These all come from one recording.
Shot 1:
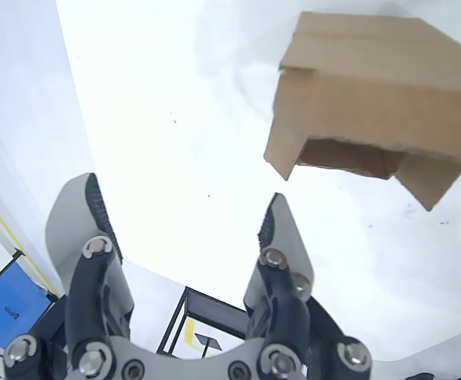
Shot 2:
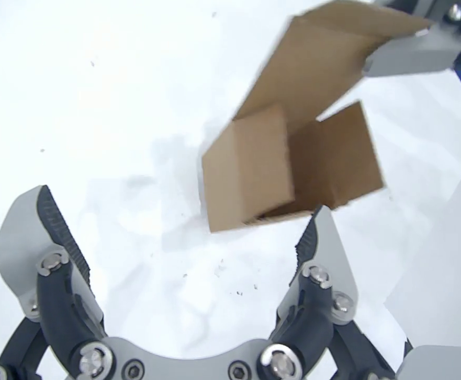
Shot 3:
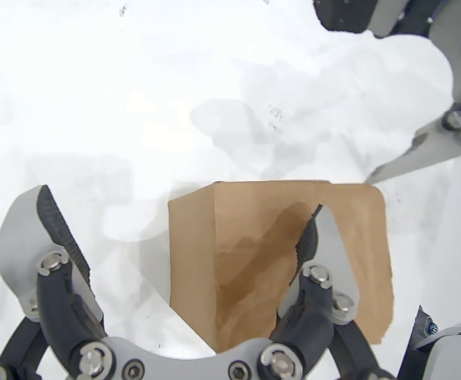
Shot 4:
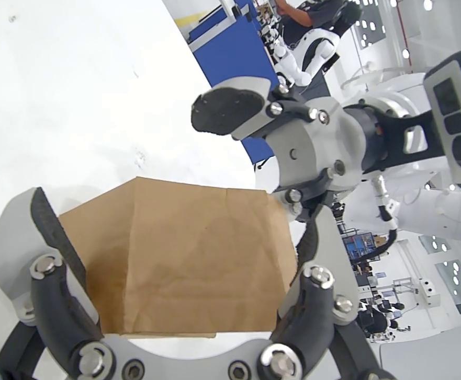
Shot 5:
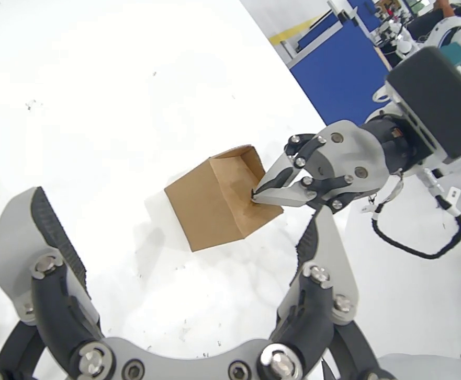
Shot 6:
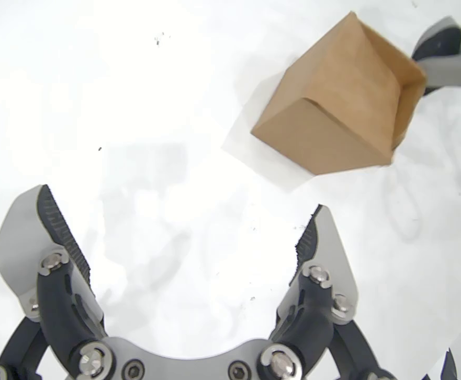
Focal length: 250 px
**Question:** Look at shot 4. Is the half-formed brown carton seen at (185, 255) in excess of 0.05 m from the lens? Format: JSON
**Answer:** {"answer": true}

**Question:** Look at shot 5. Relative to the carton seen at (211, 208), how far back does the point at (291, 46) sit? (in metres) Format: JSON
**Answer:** {"answer_m": 2.69}

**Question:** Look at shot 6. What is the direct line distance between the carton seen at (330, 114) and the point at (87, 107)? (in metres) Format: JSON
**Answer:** {"answer_m": 0.19}

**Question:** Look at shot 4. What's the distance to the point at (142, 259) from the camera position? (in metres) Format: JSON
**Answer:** {"answer_m": 0.11}

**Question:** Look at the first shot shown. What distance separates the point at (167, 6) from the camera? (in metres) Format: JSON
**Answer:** {"answer_m": 0.21}

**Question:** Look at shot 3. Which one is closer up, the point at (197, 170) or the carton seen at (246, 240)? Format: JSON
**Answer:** {"answer": "carton seen at (246, 240)"}

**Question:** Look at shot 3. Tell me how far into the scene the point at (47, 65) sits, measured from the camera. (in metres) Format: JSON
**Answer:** {"answer_m": 0.16}

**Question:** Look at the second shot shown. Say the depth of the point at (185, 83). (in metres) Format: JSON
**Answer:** {"answer_m": 0.30}

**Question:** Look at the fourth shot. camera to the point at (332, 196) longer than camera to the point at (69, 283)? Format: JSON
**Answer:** {"answer": true}

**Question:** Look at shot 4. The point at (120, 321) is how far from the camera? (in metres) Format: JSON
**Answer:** {"answer_m": 0.09}

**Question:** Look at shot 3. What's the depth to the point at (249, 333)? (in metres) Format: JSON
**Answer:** {"answer_m": 0.11}

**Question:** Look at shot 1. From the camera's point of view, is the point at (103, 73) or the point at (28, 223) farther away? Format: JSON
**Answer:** {"answer": "point at (28, 223)"}

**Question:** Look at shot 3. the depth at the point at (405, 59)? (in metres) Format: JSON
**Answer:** {"answer_m": 0.40}

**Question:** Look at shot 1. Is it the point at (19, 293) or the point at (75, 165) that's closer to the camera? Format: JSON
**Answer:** {"answer": "point at (75, 165)"}

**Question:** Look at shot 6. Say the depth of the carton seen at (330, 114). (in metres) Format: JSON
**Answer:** {"answer_m": 0.18}

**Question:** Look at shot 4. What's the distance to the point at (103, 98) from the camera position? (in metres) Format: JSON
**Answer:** {"answer_m": 0.25}

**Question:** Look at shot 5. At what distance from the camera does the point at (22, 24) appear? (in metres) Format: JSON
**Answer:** {"answer_m": 0.22}

